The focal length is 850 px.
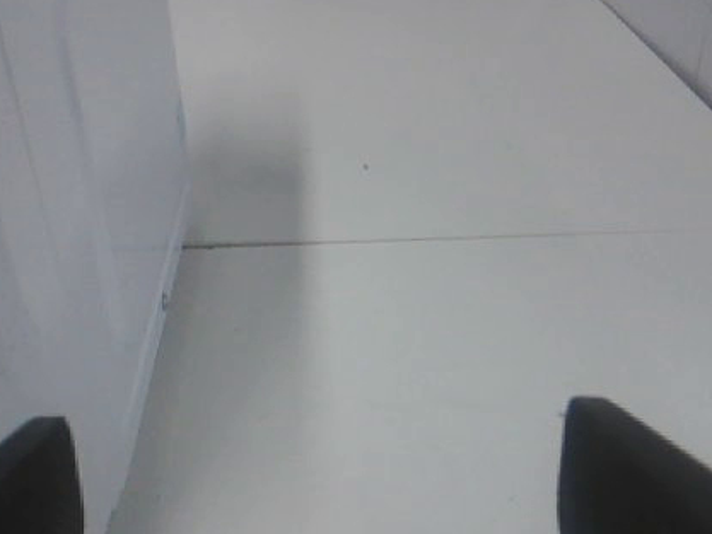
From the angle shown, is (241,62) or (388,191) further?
(241,62)

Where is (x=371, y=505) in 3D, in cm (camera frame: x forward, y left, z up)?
(35.1, -0.6, -9.7)

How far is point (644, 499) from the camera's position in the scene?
0.329ft

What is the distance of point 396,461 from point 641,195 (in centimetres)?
27.5

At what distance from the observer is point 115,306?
338 mm

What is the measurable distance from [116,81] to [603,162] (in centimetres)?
36.8

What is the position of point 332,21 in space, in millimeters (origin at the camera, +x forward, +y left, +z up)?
(829, 23, 241)

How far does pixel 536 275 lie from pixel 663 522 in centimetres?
39.8

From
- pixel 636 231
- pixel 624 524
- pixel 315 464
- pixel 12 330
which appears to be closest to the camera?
pixel 624 524

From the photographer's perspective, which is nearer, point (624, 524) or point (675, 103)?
point (624, 524)

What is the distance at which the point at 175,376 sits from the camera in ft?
1.333

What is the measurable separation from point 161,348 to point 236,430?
67 millimetres

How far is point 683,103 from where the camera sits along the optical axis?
0.676 metres

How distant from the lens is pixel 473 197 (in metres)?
0.550

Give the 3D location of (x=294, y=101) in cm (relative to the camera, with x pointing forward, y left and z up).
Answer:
(66.9, 4.9, 13.1)

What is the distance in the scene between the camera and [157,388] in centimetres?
39.8

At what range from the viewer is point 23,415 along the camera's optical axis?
0.106 metres

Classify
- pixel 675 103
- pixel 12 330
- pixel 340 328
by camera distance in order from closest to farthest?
pixel 12 330
pixel 340 328
pixel 675 103

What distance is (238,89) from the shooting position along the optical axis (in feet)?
2.242

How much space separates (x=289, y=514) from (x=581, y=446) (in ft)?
0.810

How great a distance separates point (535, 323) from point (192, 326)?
0.587ft

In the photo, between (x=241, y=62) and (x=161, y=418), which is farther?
(x=241, y=62)

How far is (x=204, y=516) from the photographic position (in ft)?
1.116
